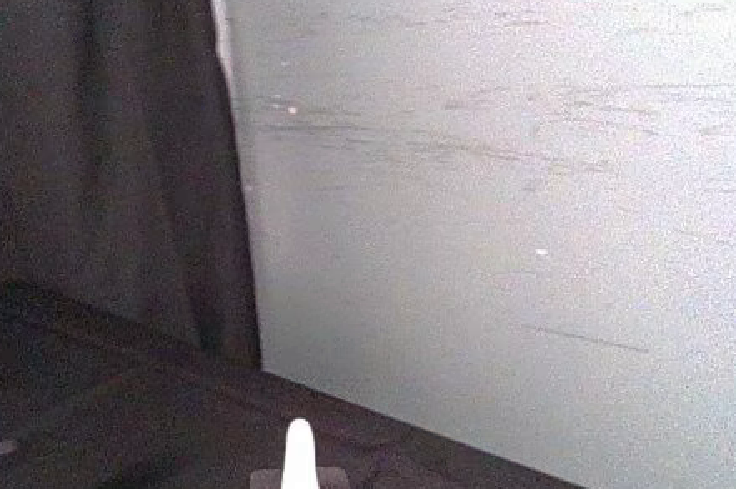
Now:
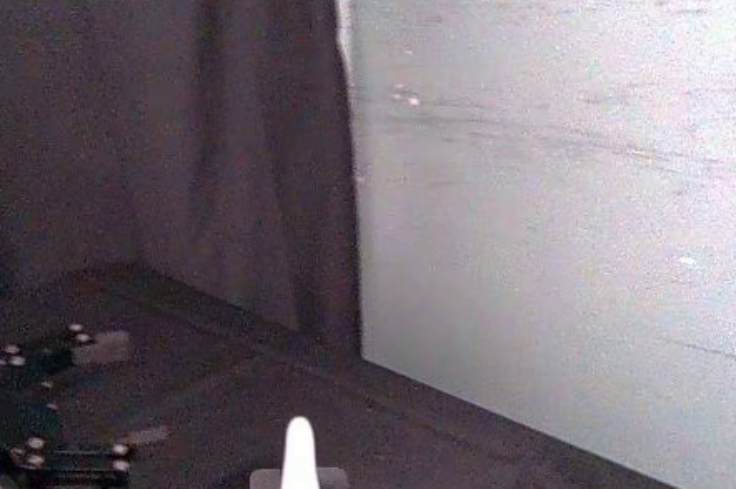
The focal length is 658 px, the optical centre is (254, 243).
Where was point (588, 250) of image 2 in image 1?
[456, 246]
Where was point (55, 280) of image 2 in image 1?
out of view
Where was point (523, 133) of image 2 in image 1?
[392, 138]
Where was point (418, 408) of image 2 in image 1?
[289, 405]
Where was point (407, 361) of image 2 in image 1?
[302, 363]
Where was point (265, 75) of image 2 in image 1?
[147, 87]
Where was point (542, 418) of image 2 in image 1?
[427, 409]
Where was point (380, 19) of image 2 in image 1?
[257, 31]
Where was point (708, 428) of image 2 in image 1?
[569, 407]
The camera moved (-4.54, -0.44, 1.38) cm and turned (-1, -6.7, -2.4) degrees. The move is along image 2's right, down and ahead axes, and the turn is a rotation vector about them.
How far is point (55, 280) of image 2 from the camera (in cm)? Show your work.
Same point in image 1: out of view, so can't triangulate
Depth by eye ≈ 84.1 cm
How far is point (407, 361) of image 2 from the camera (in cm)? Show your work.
Same point in image 1: (302, 363)
Lens distortion: small
Corrected for the turn = (302, 363) rotated by (1, 6.7, 2.4) degrees = (375, 356)
Shift in x = 375 - 407 = -32 px
Pixels from centre = 375 - 254 = 121 px
Depth = (focal length · move right - pixels from centre · move ahead) / shift = (658 · (-4.54) - 121 · 1.38) / (-32) = (-2987.32 - 166.98) / (-32) = -3154.3 / (-32) = 98.6 cm
